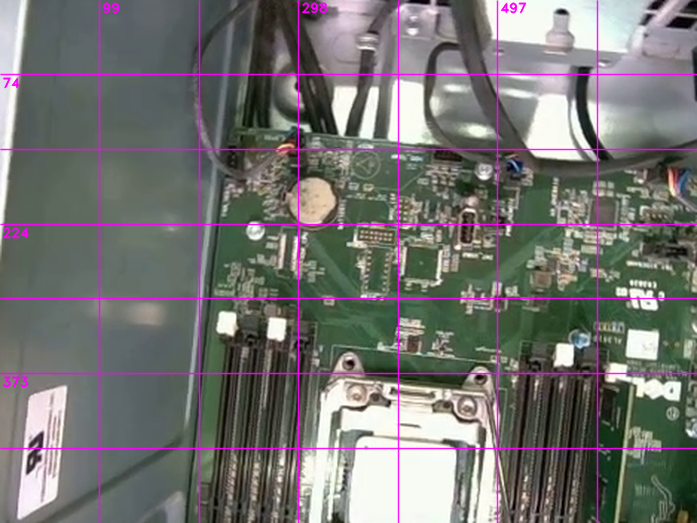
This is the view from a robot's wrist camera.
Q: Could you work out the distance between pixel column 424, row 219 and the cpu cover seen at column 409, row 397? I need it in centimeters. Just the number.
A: 7.6
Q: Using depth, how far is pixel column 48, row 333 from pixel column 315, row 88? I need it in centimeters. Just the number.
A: 16.7
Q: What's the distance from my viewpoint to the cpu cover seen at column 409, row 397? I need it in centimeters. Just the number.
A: 23.9
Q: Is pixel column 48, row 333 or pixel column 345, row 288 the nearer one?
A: pixel column 48, row 333
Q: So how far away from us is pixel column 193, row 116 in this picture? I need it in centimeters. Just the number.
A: 22.9
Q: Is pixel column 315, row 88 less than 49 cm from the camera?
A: yes
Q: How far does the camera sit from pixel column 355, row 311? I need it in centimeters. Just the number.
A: 25.1
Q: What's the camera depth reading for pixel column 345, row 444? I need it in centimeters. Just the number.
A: 24.4
